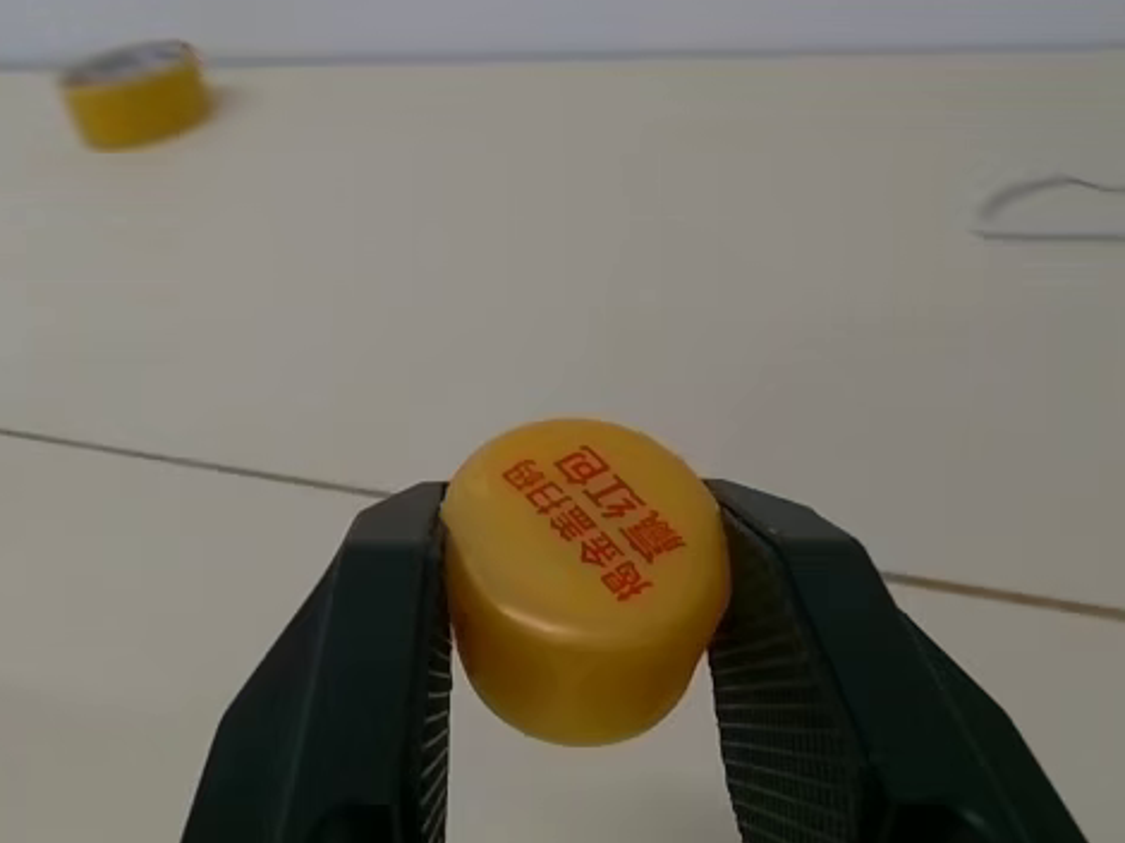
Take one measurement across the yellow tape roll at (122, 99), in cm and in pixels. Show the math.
Physical size ≈ 8.0 cm
Opposite edges: (72, 116), (201, 73)
Apparent size = sqrt((201 - 72)^2 + (116 - 73)^2) = 136 px
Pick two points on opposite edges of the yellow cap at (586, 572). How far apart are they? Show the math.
Physical size ≈ 3.0 cm
Opposite edges: (577, 421), (598, 743)
Apparent size = sqrt((598 - 577)^2 + (743 - 421)^2) = 323 px
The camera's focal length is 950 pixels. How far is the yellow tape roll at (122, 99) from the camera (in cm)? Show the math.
Distance = focal length * physical size / apparent size = 950 * 8.0 / 136 = 55.9 cm
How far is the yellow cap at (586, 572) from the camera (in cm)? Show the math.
Distance = focal length * physical size / apparent size = 950 * 3.0 / 323 = 8.8 cm
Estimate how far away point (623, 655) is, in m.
0.076
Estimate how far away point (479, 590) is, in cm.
8.0
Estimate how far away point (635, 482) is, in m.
0.088
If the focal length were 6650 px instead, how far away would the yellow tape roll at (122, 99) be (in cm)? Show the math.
Distance = focal length * physical size / apparent size = 6650 * 8.0 / 136 = 391.2 cm
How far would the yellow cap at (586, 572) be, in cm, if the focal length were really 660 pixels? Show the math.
Distance = focal length * physical size / apparent size = 660 * 3.0 / 323 = 6.1 cm
